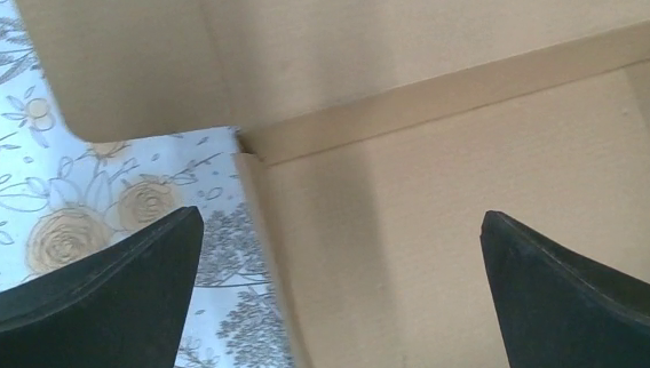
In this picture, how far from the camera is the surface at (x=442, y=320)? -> I'd say 25.6 centimetres.
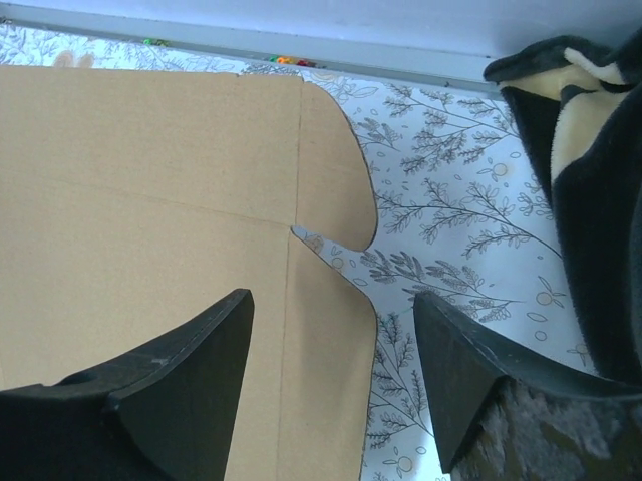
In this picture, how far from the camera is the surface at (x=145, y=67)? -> I'd say 46.5 centimetres.
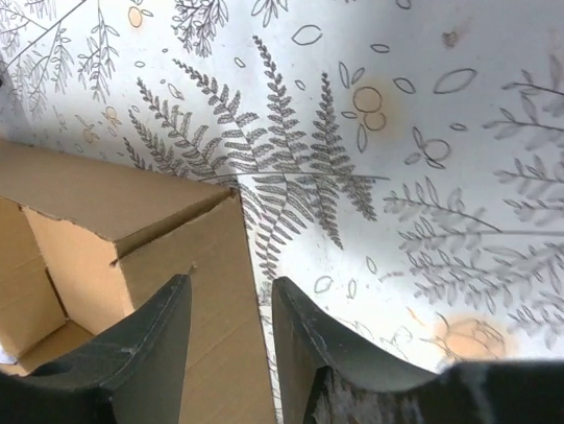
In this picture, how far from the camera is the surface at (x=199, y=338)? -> I'd say 18.4 centimetres.
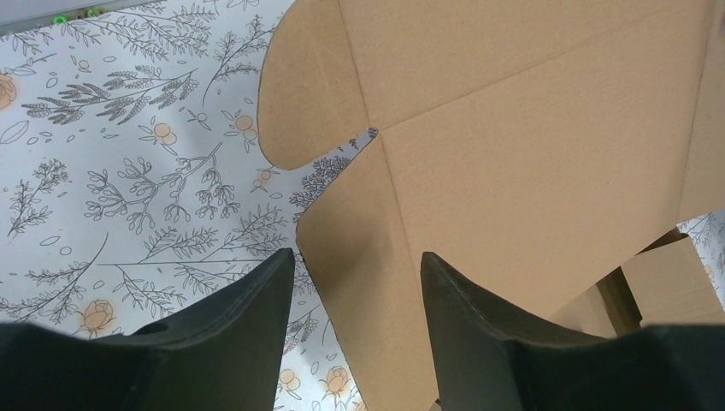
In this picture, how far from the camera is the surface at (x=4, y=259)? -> I'd say 23.3 centimetres.
